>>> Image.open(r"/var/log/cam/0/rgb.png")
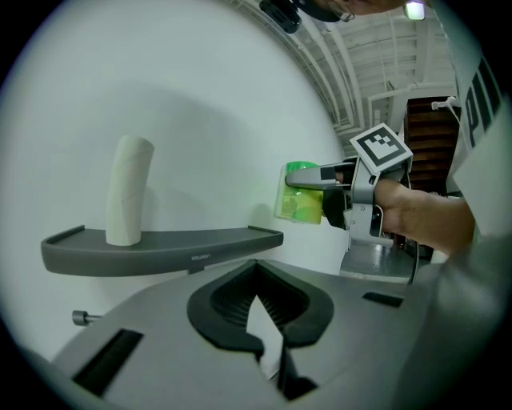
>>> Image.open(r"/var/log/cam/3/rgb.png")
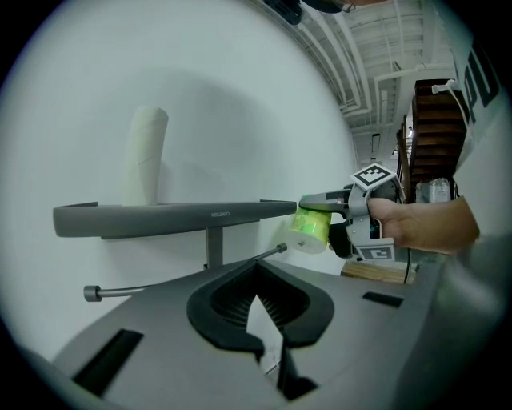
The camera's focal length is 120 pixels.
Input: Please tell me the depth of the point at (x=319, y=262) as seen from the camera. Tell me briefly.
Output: Approximately 0.551 m.
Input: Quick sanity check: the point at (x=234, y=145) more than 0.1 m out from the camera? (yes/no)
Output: Yes.
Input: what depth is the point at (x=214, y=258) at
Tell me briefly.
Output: Around 0.119 m.
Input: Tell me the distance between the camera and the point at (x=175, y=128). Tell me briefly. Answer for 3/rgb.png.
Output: About 0.152 m from the camera.
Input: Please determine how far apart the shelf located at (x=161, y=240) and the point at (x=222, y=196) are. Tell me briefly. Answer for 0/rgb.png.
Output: Straight line: 0.137 m.
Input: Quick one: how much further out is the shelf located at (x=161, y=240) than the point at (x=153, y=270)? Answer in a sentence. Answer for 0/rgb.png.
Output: The gap is 0.034 m.
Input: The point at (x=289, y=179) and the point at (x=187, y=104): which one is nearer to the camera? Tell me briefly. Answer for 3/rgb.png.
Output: Looks like the point at (x=187, y=104).
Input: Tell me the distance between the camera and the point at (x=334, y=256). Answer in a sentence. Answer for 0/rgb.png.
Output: I'd say 0.920 m.
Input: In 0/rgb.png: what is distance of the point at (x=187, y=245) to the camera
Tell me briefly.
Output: Approximately 0.099 m.
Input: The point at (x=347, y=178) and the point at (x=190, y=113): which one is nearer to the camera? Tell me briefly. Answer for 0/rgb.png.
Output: The point at (x=347, y=178).
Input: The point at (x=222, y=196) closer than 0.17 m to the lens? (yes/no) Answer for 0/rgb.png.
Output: No.
